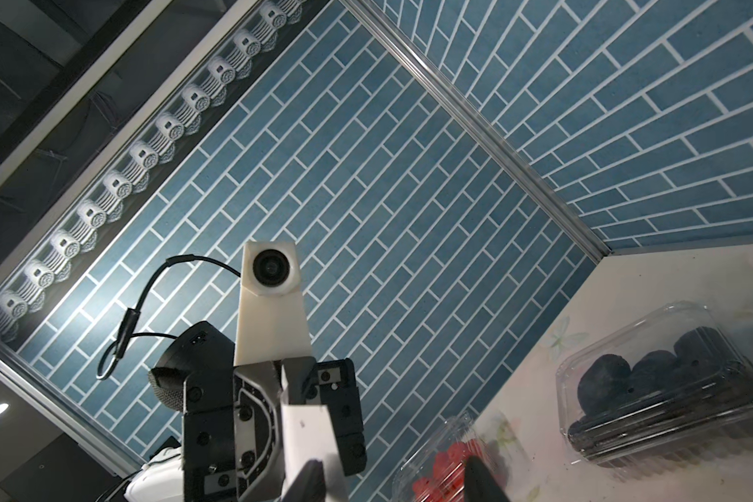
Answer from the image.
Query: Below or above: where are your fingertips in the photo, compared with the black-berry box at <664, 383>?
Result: below
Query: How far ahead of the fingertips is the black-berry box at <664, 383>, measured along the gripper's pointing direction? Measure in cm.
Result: 20.9
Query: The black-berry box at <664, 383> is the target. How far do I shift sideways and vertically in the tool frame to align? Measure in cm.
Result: 29.4 to the right, 16.0 down
